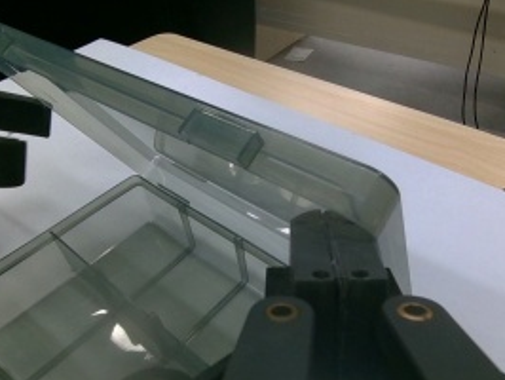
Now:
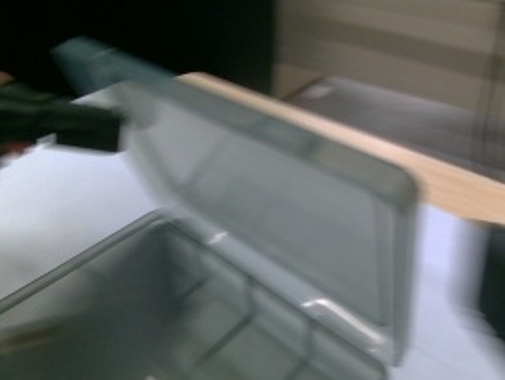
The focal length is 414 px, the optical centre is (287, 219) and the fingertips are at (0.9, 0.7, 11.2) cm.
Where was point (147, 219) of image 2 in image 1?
[126, 184]
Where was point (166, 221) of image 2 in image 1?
[146, 185]
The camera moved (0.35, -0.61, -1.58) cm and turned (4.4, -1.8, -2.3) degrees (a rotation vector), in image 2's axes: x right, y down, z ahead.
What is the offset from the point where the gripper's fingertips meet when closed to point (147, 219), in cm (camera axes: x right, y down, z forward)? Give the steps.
Match in image 1: (126, 184)
Lens distortion: small
Corrected for the turn = (126, 184) rotated by (-4.4, 1.8, 2.3) degrees = (142, 210)
Parallax in y = 210 - 219 = -9 px, too small to triangulate
Estimated depth ≈ 30.1 cm
Right of the camera = (x - centre x) * depth / focal length = (147 - 287) * 30.1 / 414 = -10.2 cm
Down from the camera = (y - centre y) * depth / focal length = (219 - 219) * 30.1 / 414 = 0.0 cm
From the fingertips = (right, down, depth) - fingertips = (-10.2, 0.0, 30.1) - (0.9, 0.7, 11.2) = (-11.1, -0.7, 18.9) cm
Is that point where the fingertips would close? no
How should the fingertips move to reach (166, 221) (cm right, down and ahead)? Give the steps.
Match in image 1: (146, 185)
Lens distortion: small
Corrected for the turn = (146, 185) rotated by (-4.4, 1.8, 2.3) degrees = (162, 212)
Parallax in y = 212 - 221 = -9 px, too small to triangulate
Estimated depth ≈ 29.7 cm
Right of the camera = (x - centre x) * depth / focal length = (166 - 287) * 29.7 / 414 = -8.7 cm
Down from the camera = (y - centre y) * depth / focal length = (221 - 219) * 29.7 / 414 = 0.1 cm
From the fingertips = (right, down, depth) - fingertips = (-8.7, 0.1, 29.7) - (0.9, 0.7, 11.2) = (-9.6, -0.6, 18.5) cm
Is that point where the fingertips would close? no
